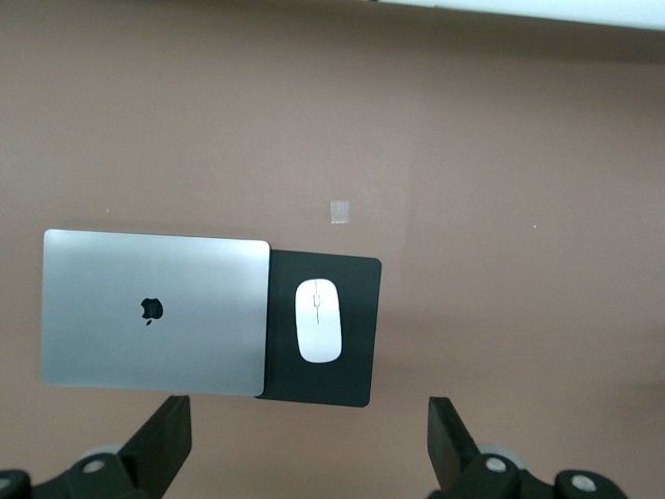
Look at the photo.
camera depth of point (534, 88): 21 inches
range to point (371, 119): 21 inches
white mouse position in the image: (317, 319)
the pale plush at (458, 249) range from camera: not in view
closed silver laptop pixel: (156, 311)
